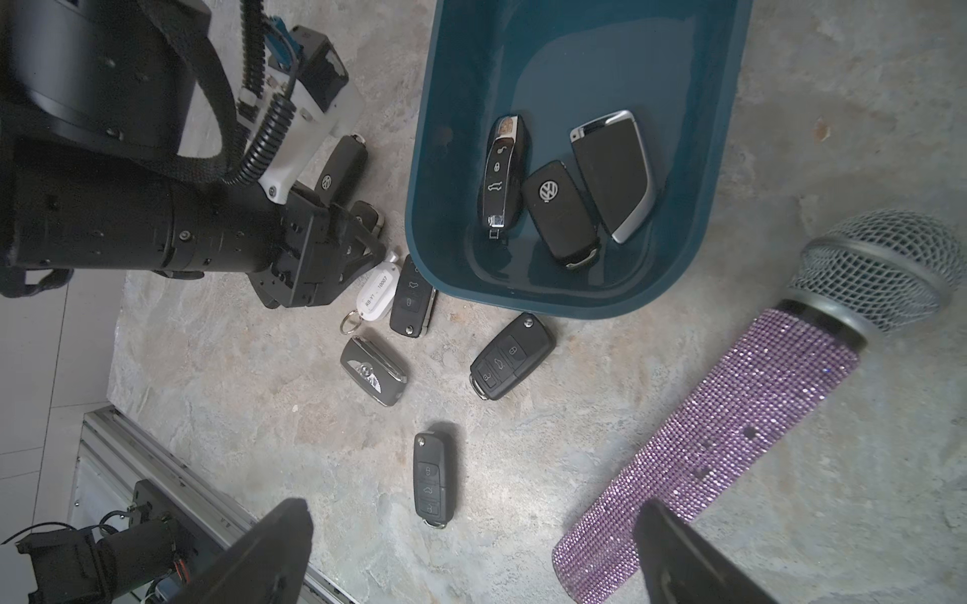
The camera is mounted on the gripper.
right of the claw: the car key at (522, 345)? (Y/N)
Y
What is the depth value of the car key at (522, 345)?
239 millimetres
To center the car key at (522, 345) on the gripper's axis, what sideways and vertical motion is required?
34 millimetres to the right; 36 millimetres down
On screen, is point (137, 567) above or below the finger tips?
below
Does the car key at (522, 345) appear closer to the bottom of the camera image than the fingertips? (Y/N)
N
